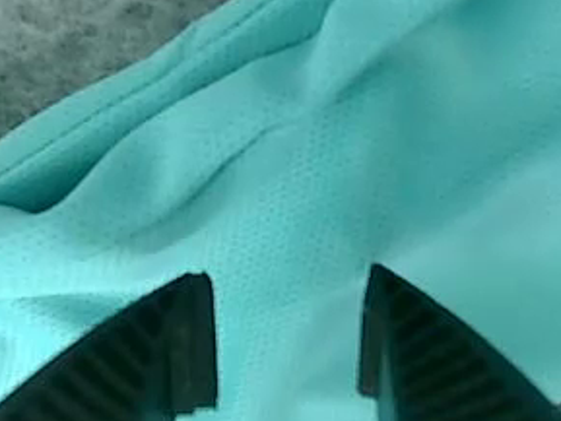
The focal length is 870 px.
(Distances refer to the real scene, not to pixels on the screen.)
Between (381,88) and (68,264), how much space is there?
0.175 ft

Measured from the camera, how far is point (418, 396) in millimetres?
105

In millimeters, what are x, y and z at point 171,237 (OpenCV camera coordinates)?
(-17, 4, 133)

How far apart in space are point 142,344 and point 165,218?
0.025 meters

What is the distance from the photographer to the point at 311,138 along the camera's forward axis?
5.13 inches

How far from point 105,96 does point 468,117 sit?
0.183 feet

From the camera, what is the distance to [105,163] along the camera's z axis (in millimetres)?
131

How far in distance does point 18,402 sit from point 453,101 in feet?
0.242

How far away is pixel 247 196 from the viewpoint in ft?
0.435

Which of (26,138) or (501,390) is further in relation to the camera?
(26,138)

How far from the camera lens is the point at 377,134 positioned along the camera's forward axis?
0.132 metres

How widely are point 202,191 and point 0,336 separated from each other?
42mm

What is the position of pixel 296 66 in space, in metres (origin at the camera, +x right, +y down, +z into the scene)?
(0.002, -0.021, 0.124)

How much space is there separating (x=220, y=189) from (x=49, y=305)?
3.4 centimetres

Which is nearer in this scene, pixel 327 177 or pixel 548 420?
pixel 548 420

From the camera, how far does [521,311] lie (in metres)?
0.149

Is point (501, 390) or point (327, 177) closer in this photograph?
point (501, 390)

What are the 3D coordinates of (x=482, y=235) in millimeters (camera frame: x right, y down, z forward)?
(32, 4, 141)

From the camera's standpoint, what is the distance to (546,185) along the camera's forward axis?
13.7cm

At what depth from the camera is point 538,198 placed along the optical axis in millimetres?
138

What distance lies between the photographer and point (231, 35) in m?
0.129
